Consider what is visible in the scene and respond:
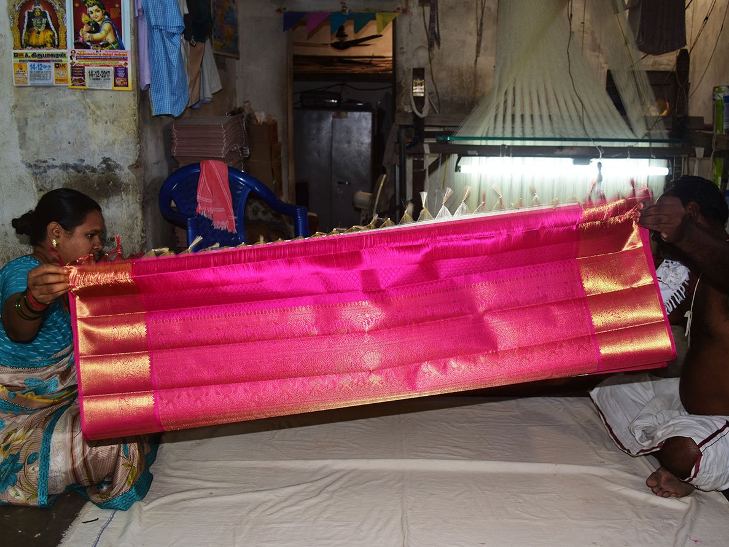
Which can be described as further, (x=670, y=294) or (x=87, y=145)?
(x=87, y=145)

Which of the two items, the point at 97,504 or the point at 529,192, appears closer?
the point at 97,504

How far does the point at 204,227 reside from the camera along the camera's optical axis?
4169mm

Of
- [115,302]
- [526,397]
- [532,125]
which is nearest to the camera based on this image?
[115,302]

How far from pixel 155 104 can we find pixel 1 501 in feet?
7.97

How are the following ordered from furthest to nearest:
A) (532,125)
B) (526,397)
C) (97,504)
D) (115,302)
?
(532,125) > (526,397) > (97,504) > (115,302)

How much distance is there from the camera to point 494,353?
82.2 inches

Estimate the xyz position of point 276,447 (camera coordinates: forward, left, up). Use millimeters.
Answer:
(2871, 389, -772)

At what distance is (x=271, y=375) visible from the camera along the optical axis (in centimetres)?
208

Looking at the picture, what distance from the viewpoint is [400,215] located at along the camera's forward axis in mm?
4791

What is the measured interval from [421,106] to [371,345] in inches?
126

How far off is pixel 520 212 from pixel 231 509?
1.52 meters

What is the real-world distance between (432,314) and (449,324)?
0.22ft

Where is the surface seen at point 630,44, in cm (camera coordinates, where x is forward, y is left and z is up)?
(400, -167, 143)

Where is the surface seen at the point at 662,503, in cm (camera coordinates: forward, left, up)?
(242, -113, -87)

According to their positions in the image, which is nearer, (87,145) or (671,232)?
(671,232)

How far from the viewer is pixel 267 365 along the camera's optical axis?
2.07m

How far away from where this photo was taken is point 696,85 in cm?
648

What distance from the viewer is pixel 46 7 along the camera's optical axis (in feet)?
12.1

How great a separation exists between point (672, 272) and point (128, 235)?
309cm

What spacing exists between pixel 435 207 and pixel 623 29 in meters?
1.62

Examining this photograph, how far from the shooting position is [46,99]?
3842mm

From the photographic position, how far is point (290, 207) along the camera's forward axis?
4.09 meters
